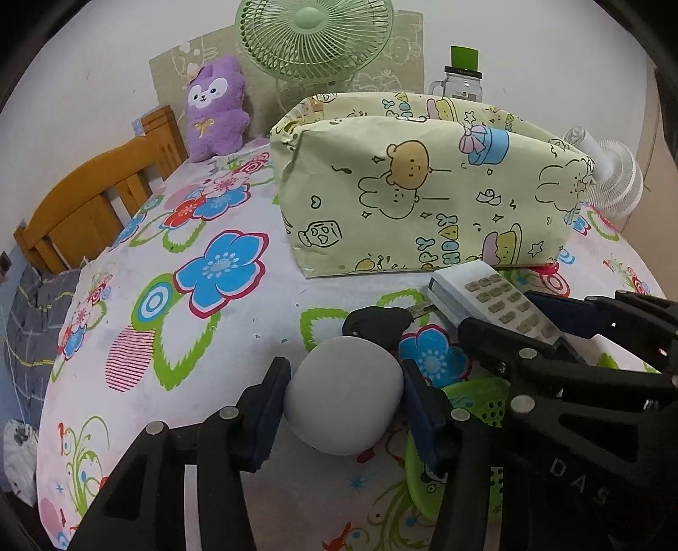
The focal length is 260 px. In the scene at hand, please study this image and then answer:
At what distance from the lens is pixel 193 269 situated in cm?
19.6

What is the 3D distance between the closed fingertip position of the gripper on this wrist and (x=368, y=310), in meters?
0.037

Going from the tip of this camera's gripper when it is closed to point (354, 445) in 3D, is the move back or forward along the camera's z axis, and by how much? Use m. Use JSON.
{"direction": "back", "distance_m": 0.040}

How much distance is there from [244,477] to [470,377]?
0.411 ft

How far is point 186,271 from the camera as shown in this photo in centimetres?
19.5

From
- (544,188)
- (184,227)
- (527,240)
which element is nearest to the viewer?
(544,188)

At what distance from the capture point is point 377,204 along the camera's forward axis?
0.409ft

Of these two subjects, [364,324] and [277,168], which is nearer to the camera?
[277,168]

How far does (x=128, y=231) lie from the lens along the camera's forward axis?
0.272 m

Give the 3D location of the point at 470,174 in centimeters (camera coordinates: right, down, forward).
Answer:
(6.3, -6.0, 10.7)

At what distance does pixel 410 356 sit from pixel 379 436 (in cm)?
5.1

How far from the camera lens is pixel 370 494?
0.090 metres

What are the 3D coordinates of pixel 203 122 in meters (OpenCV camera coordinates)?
(-0.256, -0.322, 0.353)

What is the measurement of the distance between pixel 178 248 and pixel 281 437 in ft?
0.685

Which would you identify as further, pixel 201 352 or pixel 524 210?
pixel 201 352

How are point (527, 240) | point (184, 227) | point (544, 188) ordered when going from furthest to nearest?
1. point (184, 227)
2. point (527, 240)
3. point (544, 188)

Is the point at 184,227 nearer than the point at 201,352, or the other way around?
the point at 201,352

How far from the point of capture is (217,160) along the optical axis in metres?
0.391

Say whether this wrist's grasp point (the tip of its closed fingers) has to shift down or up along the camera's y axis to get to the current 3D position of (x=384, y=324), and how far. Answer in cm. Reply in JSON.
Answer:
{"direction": "up", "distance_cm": 1.9}

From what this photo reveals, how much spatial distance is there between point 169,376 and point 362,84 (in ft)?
1.975

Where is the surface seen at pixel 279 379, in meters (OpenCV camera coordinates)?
(-0.025, 0.034, 0.100)

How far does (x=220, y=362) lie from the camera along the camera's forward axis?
5.47 inches

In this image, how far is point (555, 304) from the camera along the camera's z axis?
107 millimetres

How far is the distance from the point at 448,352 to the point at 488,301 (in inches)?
1.39

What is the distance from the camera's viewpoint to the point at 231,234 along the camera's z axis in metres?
0.221

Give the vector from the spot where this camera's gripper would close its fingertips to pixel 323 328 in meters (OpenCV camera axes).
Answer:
(-0.010, -0.016, 0.019)

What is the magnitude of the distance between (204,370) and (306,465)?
8.2 cm
